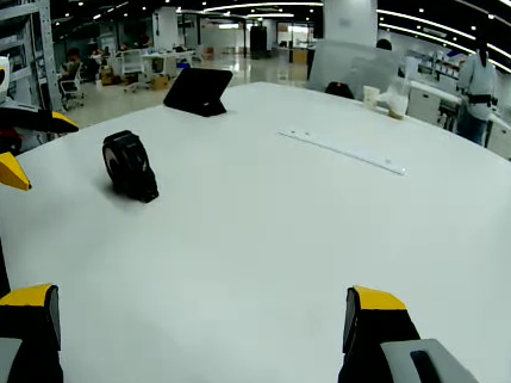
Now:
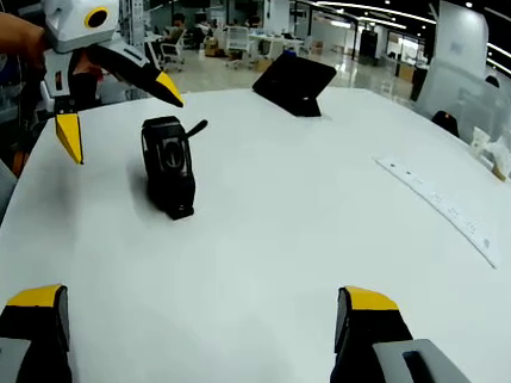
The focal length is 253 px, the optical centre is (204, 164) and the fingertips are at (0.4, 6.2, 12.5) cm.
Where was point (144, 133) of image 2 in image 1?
[108, 146]
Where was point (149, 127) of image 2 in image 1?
[111, 141]
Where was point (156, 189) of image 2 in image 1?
[127, 184]
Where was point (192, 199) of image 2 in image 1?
[156, 185]
